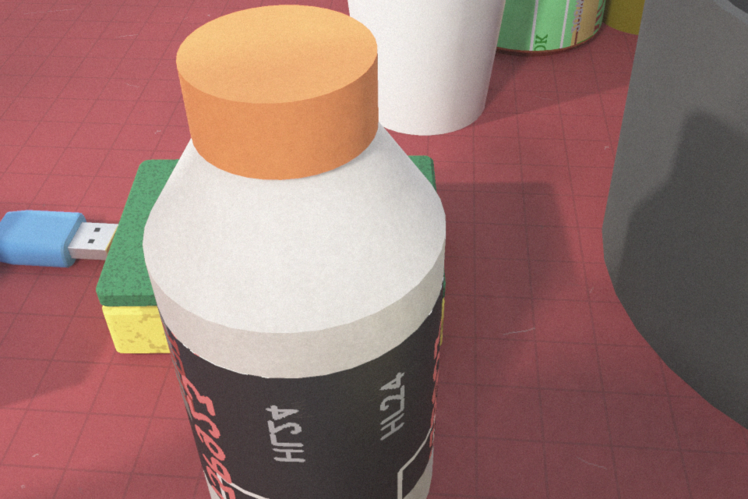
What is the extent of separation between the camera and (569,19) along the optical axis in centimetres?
32.6

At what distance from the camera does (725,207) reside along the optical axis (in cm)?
17.6

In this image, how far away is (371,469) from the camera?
0.155 m

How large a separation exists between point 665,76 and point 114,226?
16.3cm

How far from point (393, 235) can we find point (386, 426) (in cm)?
4.0

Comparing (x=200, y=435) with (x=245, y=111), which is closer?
(x=245, y=111)

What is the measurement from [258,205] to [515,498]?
10.4 centimetres

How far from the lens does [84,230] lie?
24.9cm

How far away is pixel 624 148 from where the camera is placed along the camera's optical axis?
22.2 centimetres

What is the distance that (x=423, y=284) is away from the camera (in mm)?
134

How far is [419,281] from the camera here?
0.132 m

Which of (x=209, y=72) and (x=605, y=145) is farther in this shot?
(x=605, y=145)

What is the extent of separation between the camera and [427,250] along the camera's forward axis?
0.441ft

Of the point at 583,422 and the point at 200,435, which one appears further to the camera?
the point at 583,422

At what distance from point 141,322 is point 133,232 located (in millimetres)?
26

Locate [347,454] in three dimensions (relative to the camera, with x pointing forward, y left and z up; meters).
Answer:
(0.148, 0.005, -0.037)

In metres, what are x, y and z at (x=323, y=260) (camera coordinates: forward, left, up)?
(0.123, 0.008, -0.002)

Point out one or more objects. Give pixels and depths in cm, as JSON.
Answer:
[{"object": "plug", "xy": [52, 238], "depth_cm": 24.2}]
